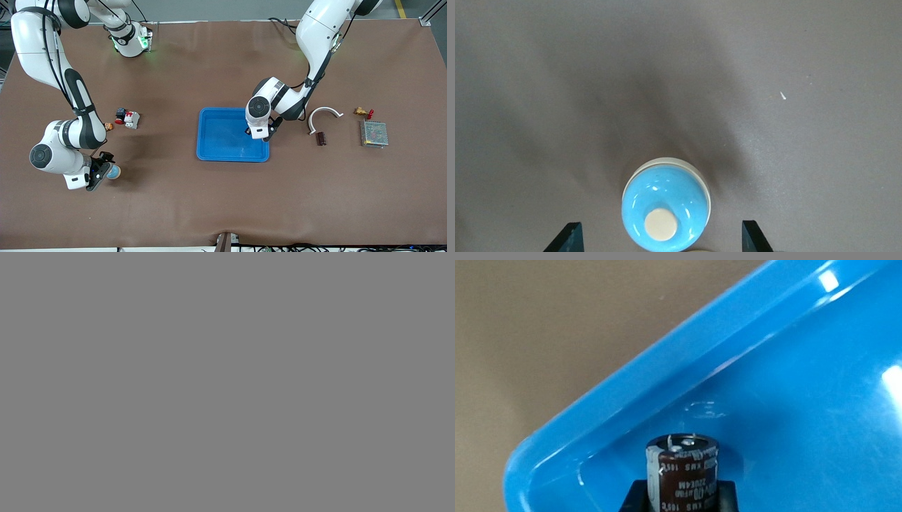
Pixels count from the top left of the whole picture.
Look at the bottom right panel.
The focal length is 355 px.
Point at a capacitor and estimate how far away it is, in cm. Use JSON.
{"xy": [682, 500], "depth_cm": 13.5}
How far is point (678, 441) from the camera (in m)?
0.146
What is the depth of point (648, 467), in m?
0.142
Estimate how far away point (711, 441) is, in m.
0.147
